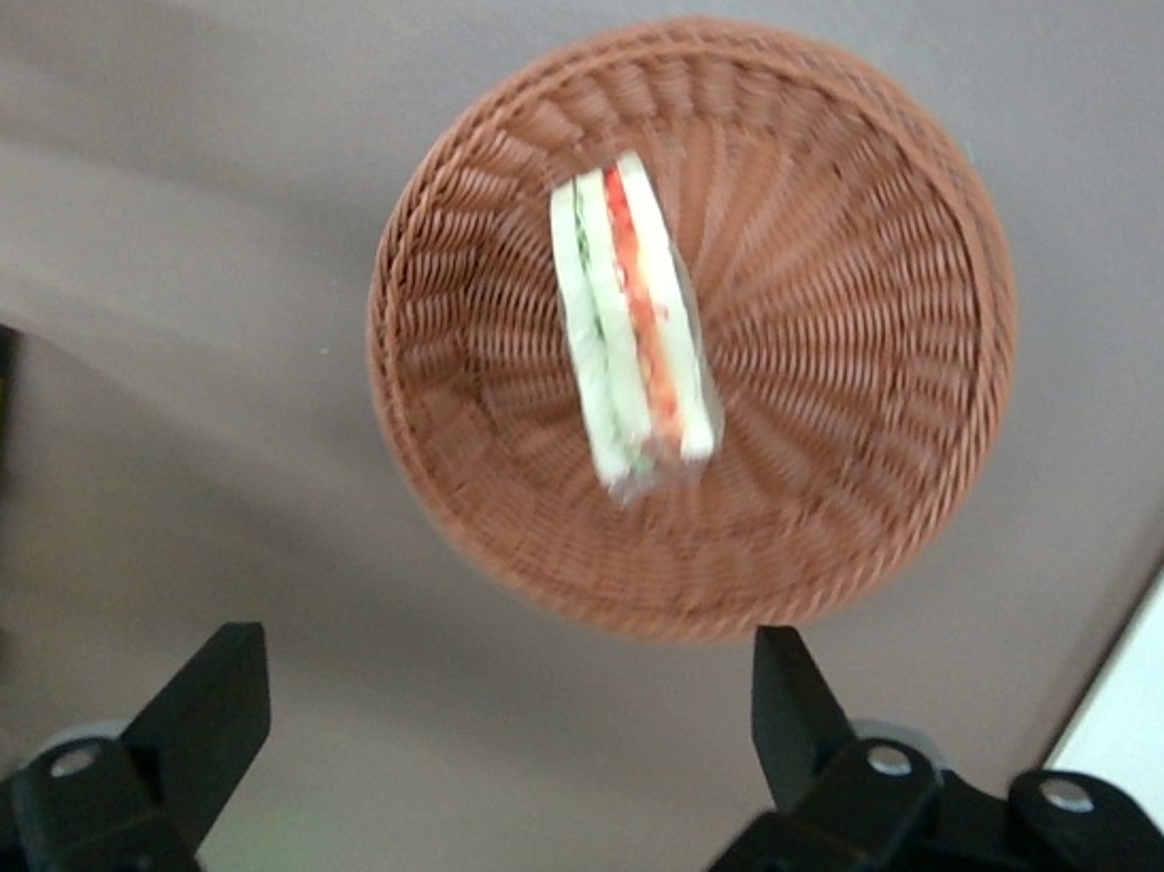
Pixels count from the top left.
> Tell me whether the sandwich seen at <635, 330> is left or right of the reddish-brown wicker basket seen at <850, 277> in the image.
left
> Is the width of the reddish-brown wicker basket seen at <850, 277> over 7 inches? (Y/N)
Y.
